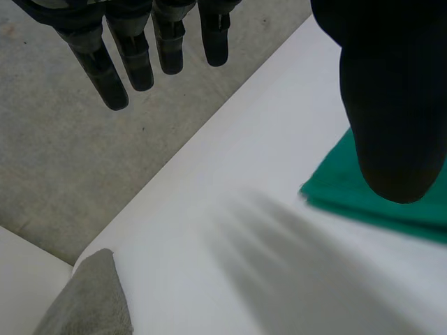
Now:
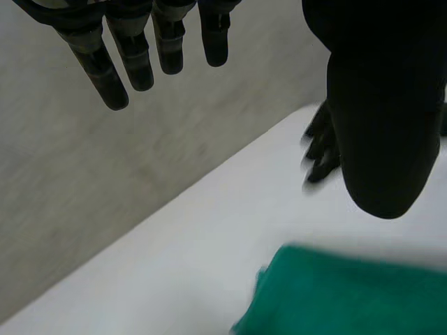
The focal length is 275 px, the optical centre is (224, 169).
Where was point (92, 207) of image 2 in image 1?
[169, 101]
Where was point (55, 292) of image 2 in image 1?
[158, 177]
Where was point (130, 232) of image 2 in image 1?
[209, 120]
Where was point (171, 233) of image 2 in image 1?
[249, 107]
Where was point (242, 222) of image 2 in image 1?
[325, 71]
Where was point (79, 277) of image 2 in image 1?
[173, 163]
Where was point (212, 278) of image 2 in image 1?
[301, 122]
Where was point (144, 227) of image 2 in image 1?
[221, 112]
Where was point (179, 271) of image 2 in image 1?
[265, 129]
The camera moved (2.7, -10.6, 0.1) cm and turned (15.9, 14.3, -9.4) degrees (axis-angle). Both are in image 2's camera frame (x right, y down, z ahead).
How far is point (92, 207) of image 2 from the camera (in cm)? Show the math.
Same point in image 1: (169, 101)
Lens distortion: small
Corrected for the turn = (169, 101) rotated by (-15.9, -14.3, 9.4) degrees = (102, 162)
Parallax in y = 162 − 207 = -45 px
Pixels from centre = 162 − 169 = -7 px
Depth = (focal length × move down − pixels from centre × move ahead) / parallax = (275 × (-10.6) − (-7) × 0.1) / (-45) = (-2915 − (-0.7)) / (-45) = -2914.3 / (-45) = 64.8 cm
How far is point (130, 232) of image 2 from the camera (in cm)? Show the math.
Same point in image 1: (209, 120)
Lens distortion: small
Corrected for the turn = (209, 120) rotated by (-15.9, -14.3, 9.4) degrees = (140, 189)
Parallax in y = 189 − 232 = -43 px
Pixels from centre = 189 − 169 = 20 px
Depth = (focal length × move down − pixels from centre × move ahead) / parallax = (275 × (-10.6) − 20 × 0.1) / (-43) = (-2915 − 2) / (-43) = -2917 / (-43) = 67.8 cm
